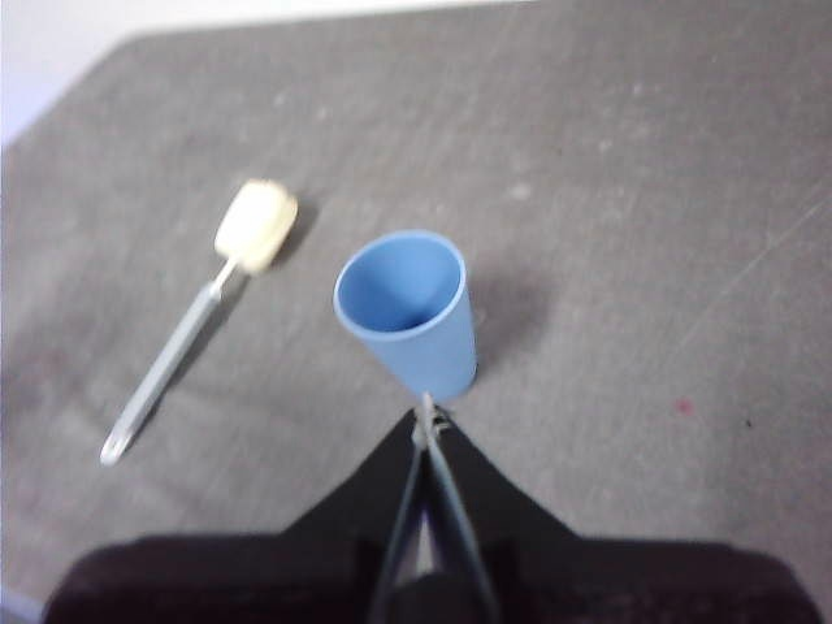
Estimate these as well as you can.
Query: how far ahead of the gripper tips is the brush @ (195, 326) along its axis
I need it in centimeters. No need to be exact.
Result: 36
Query: how far forward along the gripper's axis is the cup @ (410, 313) relative to the finger tips
I need it in centimeters. No need to be exact.
Result: 27
Query: Which side would I find the cup @ (410, 313) on relative to my fingers, left or right?
Result: left
